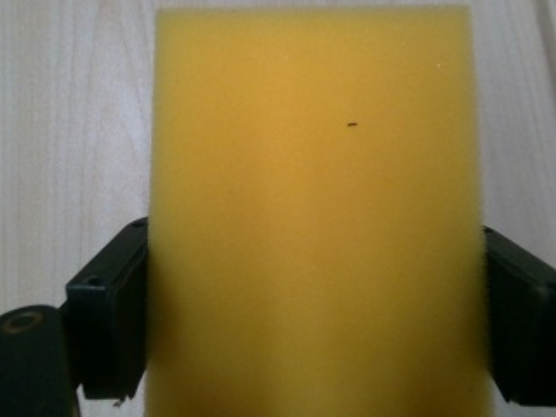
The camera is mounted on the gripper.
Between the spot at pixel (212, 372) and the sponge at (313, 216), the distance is 36 millimetres.
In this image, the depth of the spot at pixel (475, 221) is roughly 77 millimetres.
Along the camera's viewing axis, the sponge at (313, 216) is 73 millimetres out.
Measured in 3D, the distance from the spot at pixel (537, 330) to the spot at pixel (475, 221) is 22 millimetres.
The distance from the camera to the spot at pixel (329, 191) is 74 millimetres.
